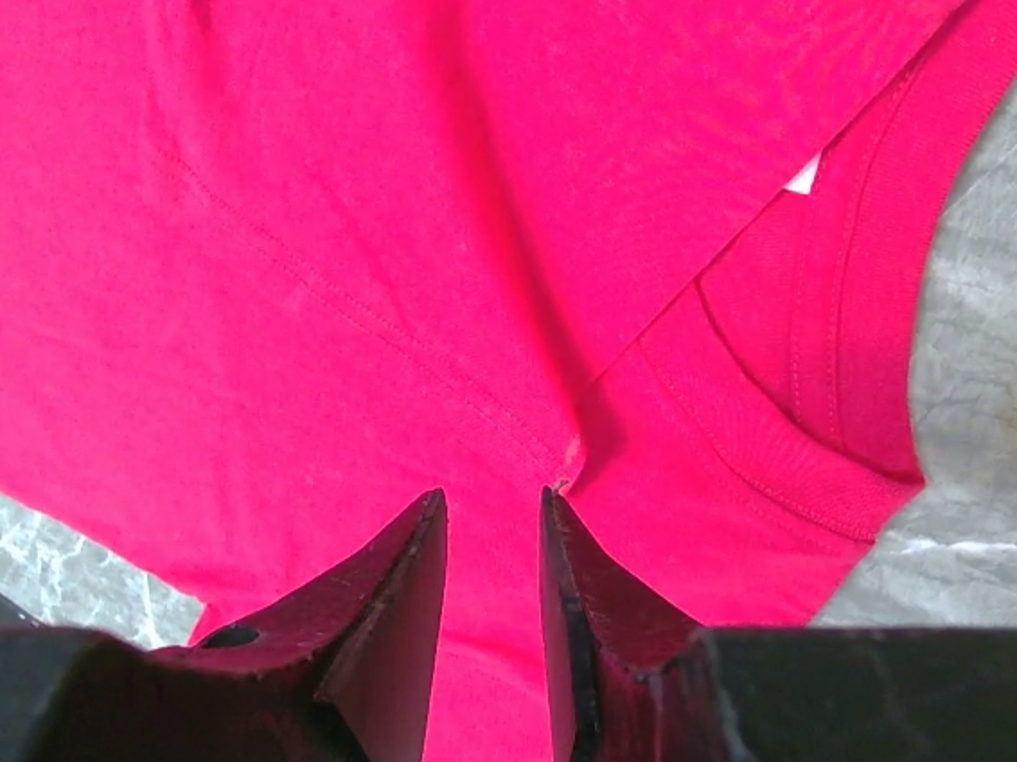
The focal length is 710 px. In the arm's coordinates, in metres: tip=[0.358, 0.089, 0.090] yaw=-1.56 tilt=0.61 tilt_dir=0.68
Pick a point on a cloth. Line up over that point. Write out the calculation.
Cloth: at (288, 263)
Spot straight below the gripper: (600, 388)
Error right in the image ≈ -0.111 m
Error up in the image ≈ 0.030 m
Image right, in the arm's axes = (cos(yaw), sin(yaw)) = (cos(-1.56), sin(-1.56)) = (0.011, -1.000)
Image up, in the arm's axes = (-sin(yaw), cos(yaw)) = (1.000, 0.011)
Move = error right × image right + error up × image up = -0.111 × (0.011, -1.000) + 0.030 × (1.000, 0.011) = (0.029, 0.111) m
Target = tip + move = (0.358, 0.089) + (0.029, 0.111) = (0.387, 0.200) m
Length of the move = √(0.029² + 0.111²) = 0.115 m
Lined up already (within 0.02 m)? 0.115 ≥ 0.02, so no
